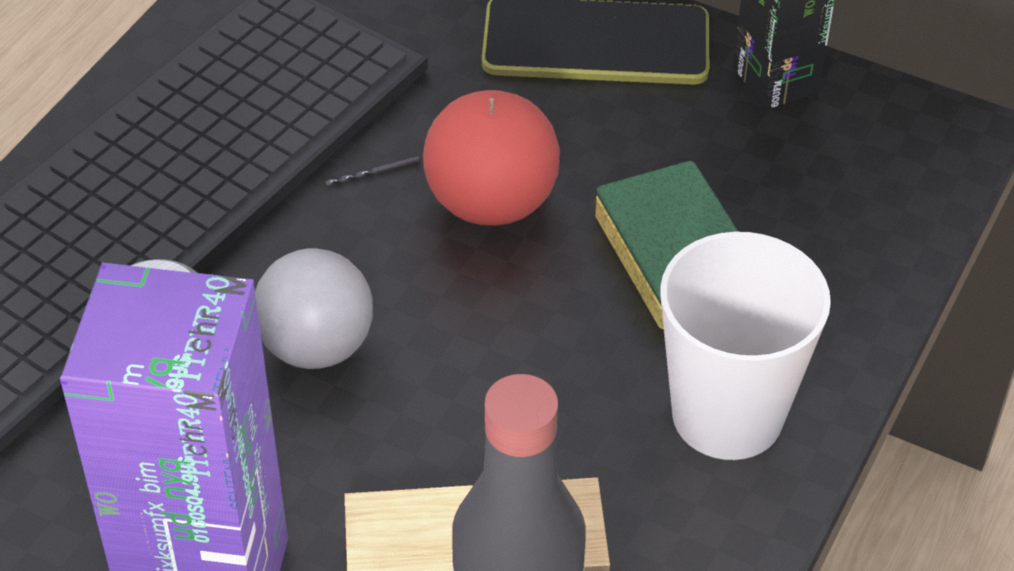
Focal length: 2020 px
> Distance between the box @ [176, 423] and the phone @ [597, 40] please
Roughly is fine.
52 cm.
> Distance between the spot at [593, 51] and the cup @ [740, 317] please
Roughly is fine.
27 cm.
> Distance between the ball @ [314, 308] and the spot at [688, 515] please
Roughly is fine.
23 cm.
